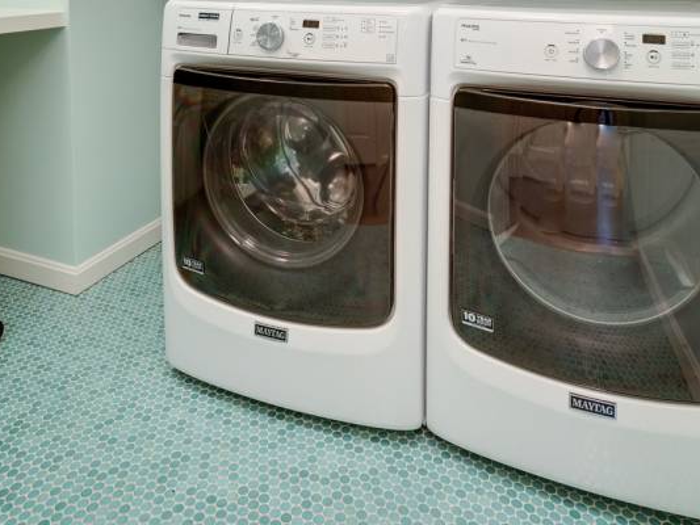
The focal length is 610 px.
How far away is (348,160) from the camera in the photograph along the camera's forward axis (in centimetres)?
117

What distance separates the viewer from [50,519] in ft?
3.57

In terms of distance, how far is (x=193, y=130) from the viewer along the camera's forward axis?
1.25m

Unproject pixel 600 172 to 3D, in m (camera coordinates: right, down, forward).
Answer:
(0.40, -0.14, 0.99)

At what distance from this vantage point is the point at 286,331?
1274 mm

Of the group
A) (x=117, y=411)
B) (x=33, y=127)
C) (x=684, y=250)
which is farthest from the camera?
(x=33, y=127)

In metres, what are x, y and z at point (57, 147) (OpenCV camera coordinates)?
(-0.85, -0.33, 1.76)

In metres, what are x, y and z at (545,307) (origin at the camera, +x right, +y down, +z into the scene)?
(0.35, 0.08, 1.09)

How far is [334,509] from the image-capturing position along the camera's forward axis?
1.13 m

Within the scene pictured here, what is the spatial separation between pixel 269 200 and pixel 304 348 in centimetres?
33

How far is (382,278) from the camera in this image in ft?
3.92

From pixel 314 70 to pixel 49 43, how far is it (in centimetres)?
96

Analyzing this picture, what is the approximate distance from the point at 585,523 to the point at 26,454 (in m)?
1.10

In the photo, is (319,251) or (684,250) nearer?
(684,250)

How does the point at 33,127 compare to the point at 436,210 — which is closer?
the point at 436,210

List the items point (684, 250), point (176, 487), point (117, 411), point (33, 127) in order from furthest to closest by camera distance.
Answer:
point (33, 127)
point (117, 411)
point (176, 487)
point (684, 250)

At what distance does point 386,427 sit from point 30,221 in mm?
1319

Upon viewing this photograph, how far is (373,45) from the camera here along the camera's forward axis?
108cm

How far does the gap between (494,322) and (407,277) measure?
0.18 metres

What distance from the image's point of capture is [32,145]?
1788mm

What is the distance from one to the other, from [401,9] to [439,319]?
57cm

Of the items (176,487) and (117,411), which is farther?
(117,411)

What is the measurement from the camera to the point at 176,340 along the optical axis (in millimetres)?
1435
